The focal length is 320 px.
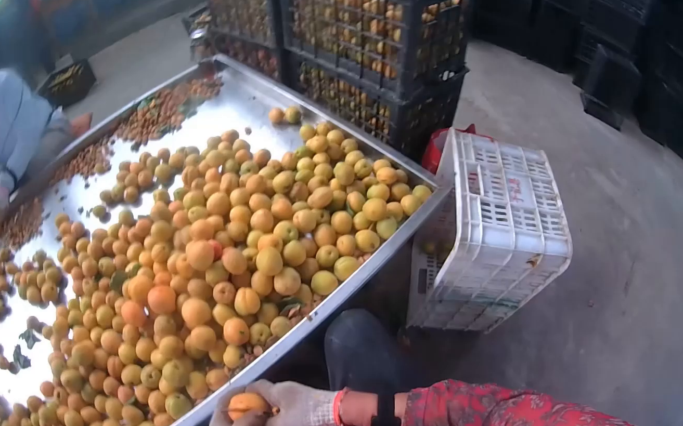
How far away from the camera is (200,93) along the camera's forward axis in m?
1.000

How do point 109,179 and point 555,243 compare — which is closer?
point 555,243

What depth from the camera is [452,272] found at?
0.632m

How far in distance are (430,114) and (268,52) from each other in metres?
0.584

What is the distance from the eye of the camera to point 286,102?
929 millimetres

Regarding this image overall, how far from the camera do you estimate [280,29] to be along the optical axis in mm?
853

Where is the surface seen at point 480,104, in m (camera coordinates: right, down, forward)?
(0.819, -0.630, 1.679)

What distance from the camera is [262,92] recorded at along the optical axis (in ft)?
3.265

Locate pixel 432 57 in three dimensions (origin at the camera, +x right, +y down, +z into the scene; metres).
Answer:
(0.231, -0.386, 0.709)

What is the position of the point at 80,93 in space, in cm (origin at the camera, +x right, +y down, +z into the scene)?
(-186.8, -84.9, 160.8)

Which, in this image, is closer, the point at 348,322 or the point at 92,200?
the point at 348,322

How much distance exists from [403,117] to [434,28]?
0.251 metres

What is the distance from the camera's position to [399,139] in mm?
854

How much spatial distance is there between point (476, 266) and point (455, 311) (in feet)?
0.896

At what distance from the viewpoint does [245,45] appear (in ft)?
3.412

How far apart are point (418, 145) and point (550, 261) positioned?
1.766 feet

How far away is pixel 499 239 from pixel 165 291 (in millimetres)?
629

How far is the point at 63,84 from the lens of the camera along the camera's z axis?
1544 mm

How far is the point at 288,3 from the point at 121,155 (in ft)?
2.283

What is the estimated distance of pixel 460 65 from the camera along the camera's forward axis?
0.863m

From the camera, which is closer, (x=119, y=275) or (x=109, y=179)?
(x=119, y=275)
